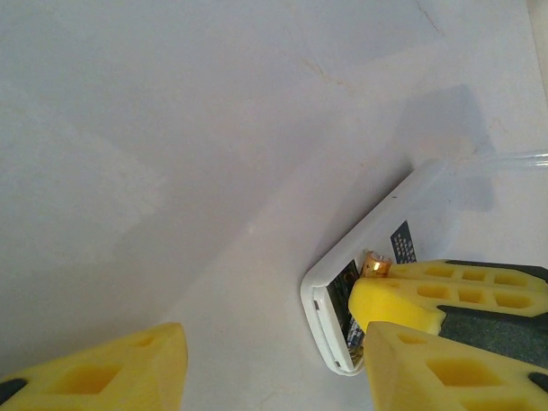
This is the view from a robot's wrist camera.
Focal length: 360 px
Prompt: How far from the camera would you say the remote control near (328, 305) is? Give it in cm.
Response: 13.7 cm

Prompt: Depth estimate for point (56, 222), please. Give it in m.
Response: 0.084 m

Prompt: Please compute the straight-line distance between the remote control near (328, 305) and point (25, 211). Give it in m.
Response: 0.104 m

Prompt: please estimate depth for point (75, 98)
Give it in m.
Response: 0.087 m

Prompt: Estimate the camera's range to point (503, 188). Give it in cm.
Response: 40.5 cm

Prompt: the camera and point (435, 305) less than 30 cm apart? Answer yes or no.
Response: yes

